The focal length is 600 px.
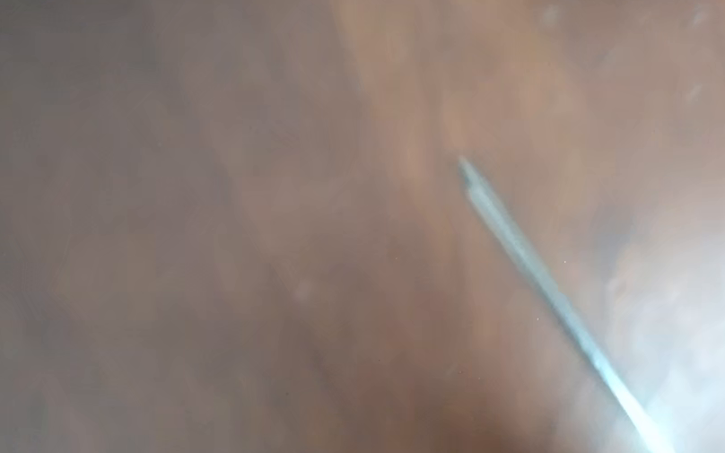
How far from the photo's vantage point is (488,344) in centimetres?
10.3

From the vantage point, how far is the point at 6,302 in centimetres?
11.6

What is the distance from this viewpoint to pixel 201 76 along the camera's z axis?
105 millimetres

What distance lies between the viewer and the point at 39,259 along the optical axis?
0.114 metres

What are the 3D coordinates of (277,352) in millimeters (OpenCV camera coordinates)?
(-13, 20, 110)

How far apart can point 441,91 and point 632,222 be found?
3.8cm

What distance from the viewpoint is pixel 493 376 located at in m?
0.104

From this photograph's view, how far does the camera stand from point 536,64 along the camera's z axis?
0.094m

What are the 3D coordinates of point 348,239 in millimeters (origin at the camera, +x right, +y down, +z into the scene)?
(-1, 2, 105)

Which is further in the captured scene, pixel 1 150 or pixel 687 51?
pixel 1 150

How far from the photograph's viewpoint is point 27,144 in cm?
11.1

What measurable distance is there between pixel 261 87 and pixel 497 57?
1.48 inches

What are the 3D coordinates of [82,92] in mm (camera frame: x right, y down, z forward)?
(-41, -19, 108)

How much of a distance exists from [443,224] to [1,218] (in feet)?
0.229

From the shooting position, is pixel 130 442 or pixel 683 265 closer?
pixel 683 265

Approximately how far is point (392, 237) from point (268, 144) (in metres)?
0.024

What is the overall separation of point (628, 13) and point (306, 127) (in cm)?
5.5

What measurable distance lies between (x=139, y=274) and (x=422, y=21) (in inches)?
2.38

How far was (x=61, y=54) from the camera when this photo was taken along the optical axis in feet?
0.354

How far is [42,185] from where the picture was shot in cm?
11.2

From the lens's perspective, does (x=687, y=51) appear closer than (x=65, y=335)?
Yes
